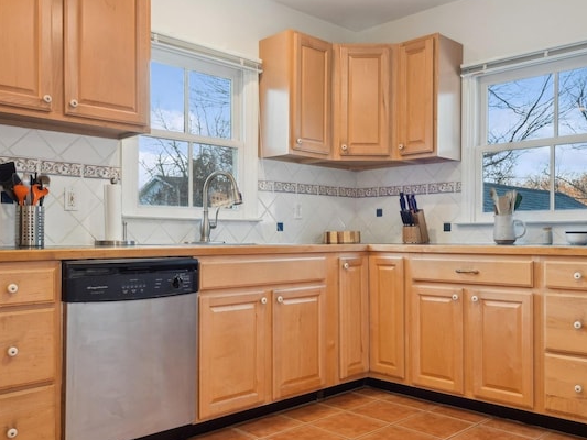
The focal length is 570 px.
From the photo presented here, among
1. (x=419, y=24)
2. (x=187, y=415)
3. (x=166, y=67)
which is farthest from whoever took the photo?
(x=419, y=24)

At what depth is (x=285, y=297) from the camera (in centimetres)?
289

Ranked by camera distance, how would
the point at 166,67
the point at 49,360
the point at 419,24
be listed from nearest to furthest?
the point at 49,360
the point at 166,67
the point at 419,24

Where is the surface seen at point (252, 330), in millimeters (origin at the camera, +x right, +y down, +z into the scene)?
(-195, 532, 2723)

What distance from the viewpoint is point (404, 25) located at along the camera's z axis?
4053 millimetres

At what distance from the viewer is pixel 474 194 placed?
11.9ft

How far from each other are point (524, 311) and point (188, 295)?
1.59 meters

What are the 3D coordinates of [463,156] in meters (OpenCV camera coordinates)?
(1.10, -0.41, 3.67)

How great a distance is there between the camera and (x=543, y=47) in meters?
3.29

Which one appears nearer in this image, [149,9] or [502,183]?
[149,9]

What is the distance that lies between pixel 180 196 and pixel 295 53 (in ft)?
3.68

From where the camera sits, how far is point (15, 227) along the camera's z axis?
2.54m

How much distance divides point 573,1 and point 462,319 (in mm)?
1937

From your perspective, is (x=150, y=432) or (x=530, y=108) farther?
(x=530, y=108)

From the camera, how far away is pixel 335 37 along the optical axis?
4215 millimetres

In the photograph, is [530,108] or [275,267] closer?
[275,267]

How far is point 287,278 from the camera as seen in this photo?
290 cm

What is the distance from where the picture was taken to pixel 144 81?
108 inches

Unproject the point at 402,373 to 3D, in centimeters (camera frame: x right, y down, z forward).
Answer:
(62, 87, 317)

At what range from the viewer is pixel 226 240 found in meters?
3.42

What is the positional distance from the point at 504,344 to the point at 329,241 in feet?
4.71

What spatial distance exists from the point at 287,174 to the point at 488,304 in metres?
1.59

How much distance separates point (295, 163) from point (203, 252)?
1471mm
